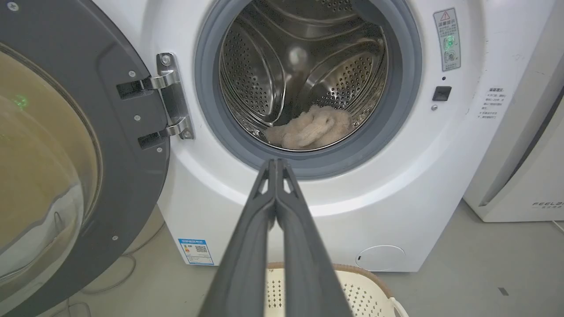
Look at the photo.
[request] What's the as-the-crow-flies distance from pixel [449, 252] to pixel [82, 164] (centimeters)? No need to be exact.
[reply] 85 cm
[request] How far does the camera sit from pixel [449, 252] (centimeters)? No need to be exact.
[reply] 60 cm
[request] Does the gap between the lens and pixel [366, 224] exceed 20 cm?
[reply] yes
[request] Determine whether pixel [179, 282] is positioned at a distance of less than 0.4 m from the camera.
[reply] no
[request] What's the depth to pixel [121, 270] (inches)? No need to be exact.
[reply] 24 in
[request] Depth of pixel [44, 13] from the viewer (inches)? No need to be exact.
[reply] 8 in
